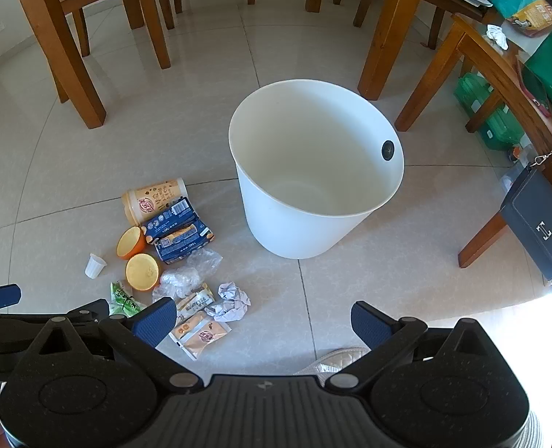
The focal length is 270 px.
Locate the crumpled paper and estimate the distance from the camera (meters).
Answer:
(230, 302), 0.500 meters

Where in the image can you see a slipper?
(332, 359)

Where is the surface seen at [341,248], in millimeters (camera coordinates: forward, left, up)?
(588, -137, -48)

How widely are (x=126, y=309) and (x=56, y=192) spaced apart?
16.31 inches

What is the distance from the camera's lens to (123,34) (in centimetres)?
91.7

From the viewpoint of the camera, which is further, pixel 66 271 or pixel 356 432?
pixel 66 271

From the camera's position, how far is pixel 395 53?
61.6 cm

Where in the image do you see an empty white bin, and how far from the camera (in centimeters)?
(314,178), 61.6 centimeters

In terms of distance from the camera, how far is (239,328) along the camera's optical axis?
1.677 feet

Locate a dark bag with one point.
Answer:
(537, 226)

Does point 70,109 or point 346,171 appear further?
point 70,109

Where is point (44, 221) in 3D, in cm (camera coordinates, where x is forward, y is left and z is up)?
(57.4, 60.3, 2.9)

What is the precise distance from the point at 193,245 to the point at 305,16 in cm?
110.6

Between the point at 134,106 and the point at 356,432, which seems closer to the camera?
the point at 356,432

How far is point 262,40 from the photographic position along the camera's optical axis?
88.7 centimetres

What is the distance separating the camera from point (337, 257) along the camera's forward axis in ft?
1.90

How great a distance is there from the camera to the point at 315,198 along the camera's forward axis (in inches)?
23.94

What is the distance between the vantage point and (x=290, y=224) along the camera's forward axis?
1.203 ft

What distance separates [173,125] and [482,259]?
89.6 cm

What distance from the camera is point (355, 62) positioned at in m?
0.88

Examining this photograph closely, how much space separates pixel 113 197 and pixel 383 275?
0.65 metres
